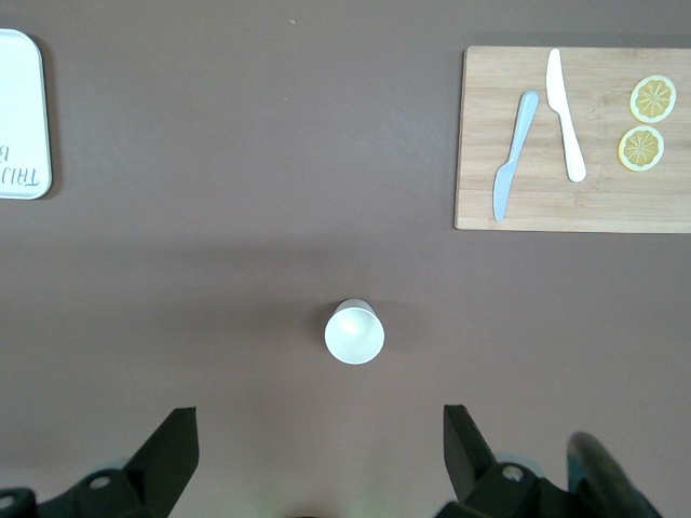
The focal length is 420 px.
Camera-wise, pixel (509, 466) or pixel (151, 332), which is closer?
Pixel (509, 466) is closer to the camera.

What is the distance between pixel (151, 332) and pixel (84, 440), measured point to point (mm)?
220 mm

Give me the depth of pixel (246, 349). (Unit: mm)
628 mm from the camera.

